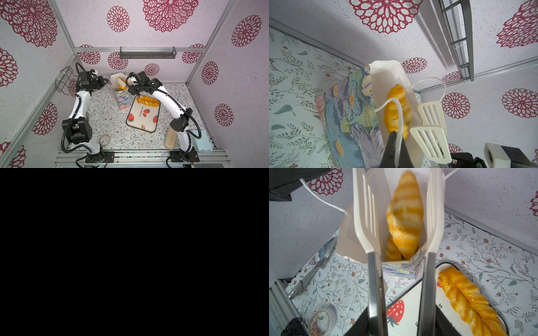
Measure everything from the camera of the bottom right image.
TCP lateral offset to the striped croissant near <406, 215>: 0.005m right
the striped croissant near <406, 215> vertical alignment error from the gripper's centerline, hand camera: 0.064m up
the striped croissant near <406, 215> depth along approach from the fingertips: 0.114m
